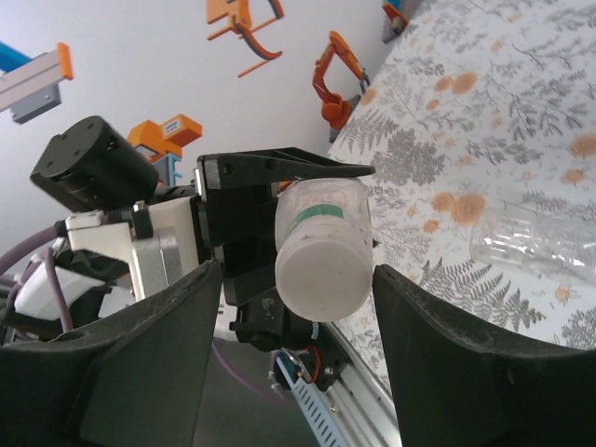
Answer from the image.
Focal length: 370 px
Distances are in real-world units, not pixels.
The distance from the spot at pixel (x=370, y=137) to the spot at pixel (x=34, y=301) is 57.9 cm.
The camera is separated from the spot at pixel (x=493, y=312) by 41.2 cm.
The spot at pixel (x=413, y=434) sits 9.5 cm from the camera.
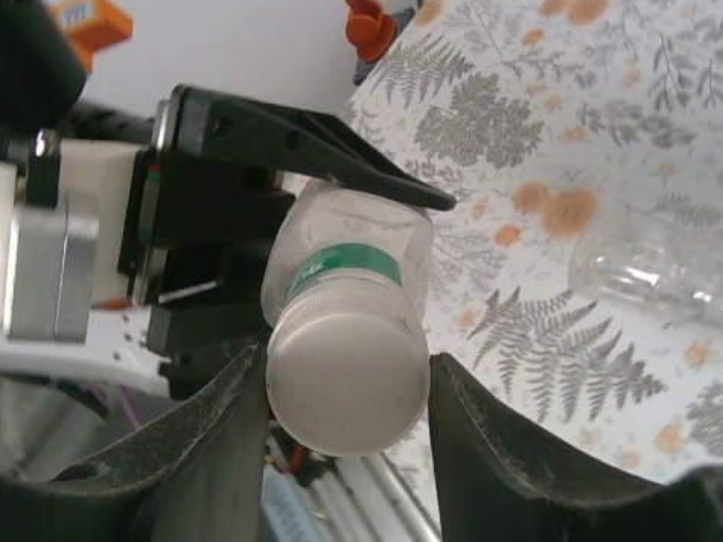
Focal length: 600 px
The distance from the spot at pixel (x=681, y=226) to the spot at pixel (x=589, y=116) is 14.0 cm.
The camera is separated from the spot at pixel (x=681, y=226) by 43.1 cm.
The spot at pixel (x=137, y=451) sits 8.2 cm from the camera.
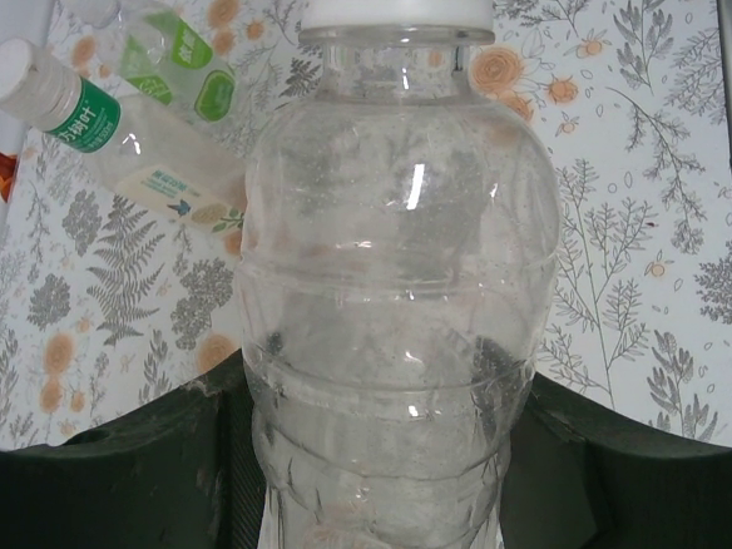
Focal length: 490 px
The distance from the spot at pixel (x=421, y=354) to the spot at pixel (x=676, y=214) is 30.0 cm.
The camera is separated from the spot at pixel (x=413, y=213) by 7.8 cm.
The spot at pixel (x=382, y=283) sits 8.2 cm from the camera.
